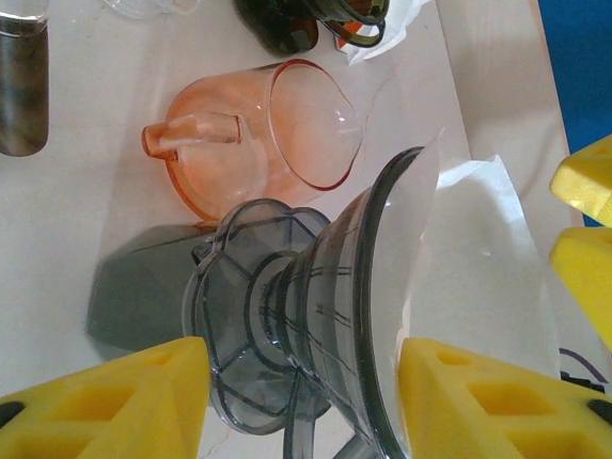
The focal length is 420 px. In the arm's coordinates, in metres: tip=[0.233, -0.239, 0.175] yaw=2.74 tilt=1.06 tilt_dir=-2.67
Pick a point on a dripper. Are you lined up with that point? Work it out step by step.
Dripper: pixel (277, 299)
Going straight down, the gripper lands at: (50, 342)
Error right in the picture ~ 0.037 m
Error up in the picture ~ 0.017 m
Picture right, in the arm's axes = (cos(yaw), sin(yaw)) = (cos(2.74), sin(2.74)) = (-0.920, 0.391)
Picture up, in the arm's axes = (-sin(yaw), cos(yaw)) = (-0.391, -0.920)
Move = error right * picture right + error up * picture up = 0.037 * (-0.920, 0.391) + 0.017 * (-0.391, -0.920) = (-0.041, -0.001) m
New position = tip + move = (0.233, -0.239) + (-0.041, -0.001) = (0.192, -0.240) m
Length of the move = sqrt((-0.041)**2 + (-0.001)**2) = 0.041 m
Lined up (within 0.02 m)? 0.041 >= 0.02, so no
